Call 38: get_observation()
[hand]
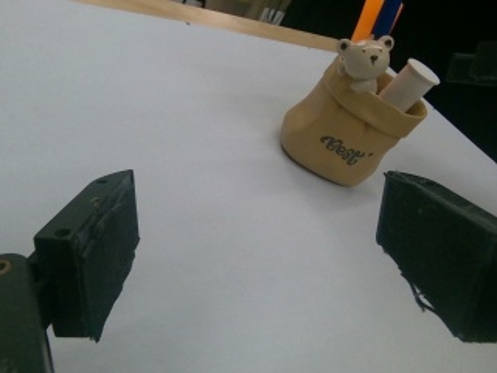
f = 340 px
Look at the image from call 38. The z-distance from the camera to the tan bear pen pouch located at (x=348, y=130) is 25 cm.
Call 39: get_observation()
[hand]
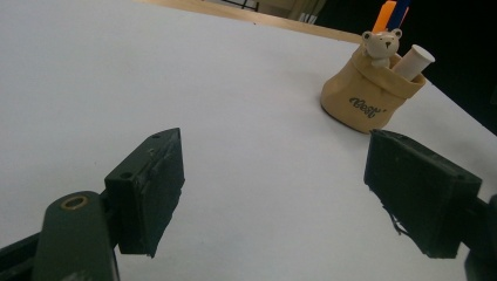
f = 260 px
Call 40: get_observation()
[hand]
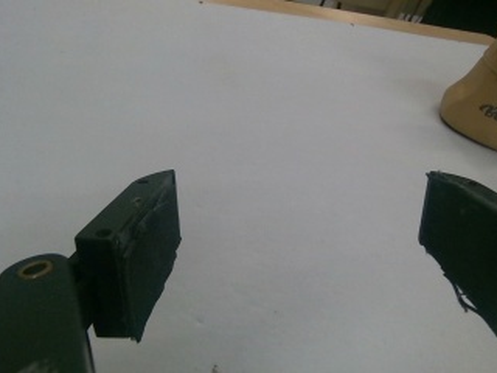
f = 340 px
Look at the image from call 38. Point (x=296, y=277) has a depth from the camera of 20 cm.
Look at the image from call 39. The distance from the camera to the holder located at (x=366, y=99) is 27 cm.
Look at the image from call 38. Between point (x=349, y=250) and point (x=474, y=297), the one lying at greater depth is point (x=349, y=250).
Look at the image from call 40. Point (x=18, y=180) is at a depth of 18 cm.
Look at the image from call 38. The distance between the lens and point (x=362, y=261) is 24 cm.
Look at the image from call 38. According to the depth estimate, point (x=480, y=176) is 44 cm from the camera.
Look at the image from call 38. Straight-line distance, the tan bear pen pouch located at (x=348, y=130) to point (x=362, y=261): 9 cm.
